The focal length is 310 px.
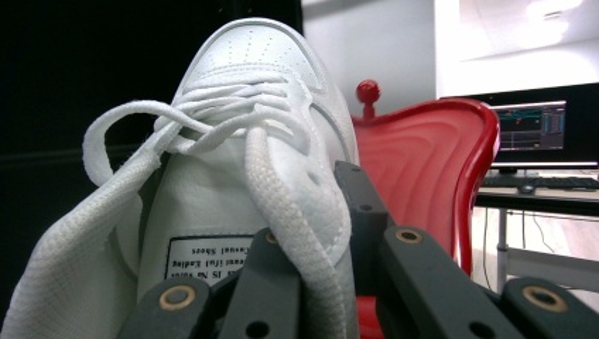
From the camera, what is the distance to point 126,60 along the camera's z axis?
1.164 metres

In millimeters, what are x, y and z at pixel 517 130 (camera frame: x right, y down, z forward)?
(1025, -180, 1428)

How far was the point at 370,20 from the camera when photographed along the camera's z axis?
163.9 cm

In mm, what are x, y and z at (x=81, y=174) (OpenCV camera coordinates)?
(-755, 18, 1057)

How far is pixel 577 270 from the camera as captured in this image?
4.250 ft

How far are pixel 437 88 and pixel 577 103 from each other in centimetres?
56.1

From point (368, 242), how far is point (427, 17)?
1.730 meters

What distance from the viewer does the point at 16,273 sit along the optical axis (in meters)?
0.954

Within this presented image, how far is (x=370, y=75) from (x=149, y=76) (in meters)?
1.109

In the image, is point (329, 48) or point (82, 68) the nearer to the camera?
point (82, 68)

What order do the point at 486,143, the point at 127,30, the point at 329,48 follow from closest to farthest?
the point at 486,143, the point at 127,30, the point at 329,48

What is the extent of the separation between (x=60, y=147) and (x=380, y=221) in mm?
1239

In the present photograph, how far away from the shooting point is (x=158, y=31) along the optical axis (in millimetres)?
1251

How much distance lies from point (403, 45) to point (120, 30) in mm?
1286

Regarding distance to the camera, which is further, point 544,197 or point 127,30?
point 127,30

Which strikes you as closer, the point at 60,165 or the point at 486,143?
the point at 486,143

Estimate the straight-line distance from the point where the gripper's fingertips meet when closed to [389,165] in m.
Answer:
0.228

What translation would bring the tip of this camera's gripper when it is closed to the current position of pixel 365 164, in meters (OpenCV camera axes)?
(0.066, -0.012, 0.234)

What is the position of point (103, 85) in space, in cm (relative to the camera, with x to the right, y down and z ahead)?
(-71.0, -30.5, 111.0)

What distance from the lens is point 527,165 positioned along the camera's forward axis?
4.739 feet

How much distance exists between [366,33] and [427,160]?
1562mm

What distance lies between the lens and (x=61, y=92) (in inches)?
39.93

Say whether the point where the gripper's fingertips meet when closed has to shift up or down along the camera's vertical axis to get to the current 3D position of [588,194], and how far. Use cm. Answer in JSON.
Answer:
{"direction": "down", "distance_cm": 8.5}

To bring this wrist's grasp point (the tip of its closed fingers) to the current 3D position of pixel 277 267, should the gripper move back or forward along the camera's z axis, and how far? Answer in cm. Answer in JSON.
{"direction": "back", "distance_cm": 4.7}

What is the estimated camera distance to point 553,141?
1373 mm

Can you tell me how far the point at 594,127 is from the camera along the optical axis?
1.294 meters

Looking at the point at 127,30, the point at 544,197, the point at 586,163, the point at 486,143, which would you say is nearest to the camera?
the point at 486,143
